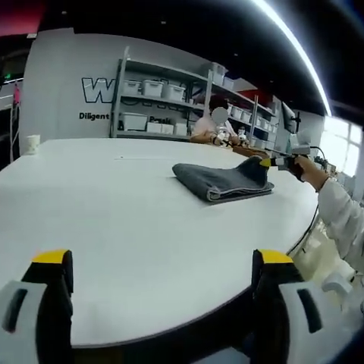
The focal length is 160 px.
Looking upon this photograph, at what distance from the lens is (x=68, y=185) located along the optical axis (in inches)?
12.37

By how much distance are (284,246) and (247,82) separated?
4956 millimetres

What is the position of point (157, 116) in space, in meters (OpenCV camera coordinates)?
(-0.451, -1.268, 2.884)

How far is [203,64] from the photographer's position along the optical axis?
2924 millimetres

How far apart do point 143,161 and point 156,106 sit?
2.58 metres

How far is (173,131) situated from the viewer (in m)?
2.82

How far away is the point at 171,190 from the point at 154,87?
7.175 ft

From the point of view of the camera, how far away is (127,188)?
14.29 inches

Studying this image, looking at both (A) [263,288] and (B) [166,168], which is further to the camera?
(B) [166,168]

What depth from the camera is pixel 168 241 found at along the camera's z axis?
0.737ft

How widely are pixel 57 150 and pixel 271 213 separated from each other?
89.4cm

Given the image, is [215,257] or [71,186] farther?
[71,186]

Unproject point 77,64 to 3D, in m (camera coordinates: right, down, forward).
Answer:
(-1.657, -1.981, 1.681)

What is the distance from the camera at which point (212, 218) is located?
306 millimetres

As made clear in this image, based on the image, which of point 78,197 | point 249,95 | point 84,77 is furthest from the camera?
point 249,95

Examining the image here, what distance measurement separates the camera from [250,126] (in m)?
3.61

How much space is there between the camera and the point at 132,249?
0.19 metres
